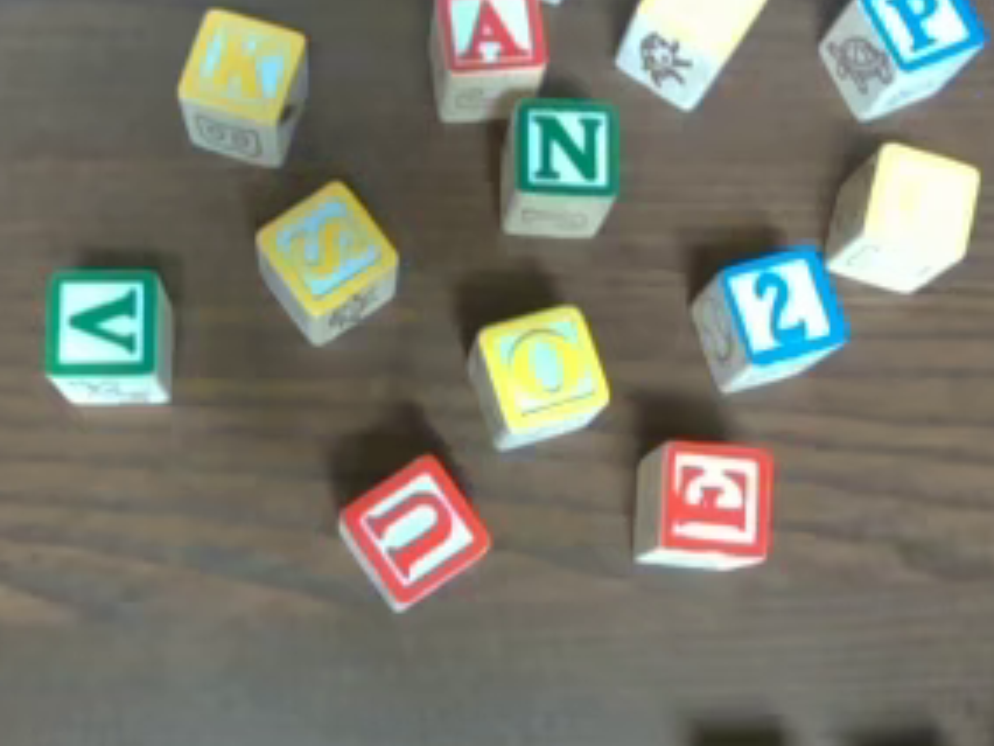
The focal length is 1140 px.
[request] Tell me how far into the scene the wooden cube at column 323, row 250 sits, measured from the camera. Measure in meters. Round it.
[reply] 0.31 m
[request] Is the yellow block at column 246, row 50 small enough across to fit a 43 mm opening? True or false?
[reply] true
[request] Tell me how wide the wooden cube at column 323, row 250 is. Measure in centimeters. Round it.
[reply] 3 cm
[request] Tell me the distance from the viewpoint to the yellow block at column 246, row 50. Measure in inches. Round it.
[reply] 13 in
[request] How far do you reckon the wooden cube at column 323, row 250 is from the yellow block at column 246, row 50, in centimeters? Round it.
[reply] 6 cm
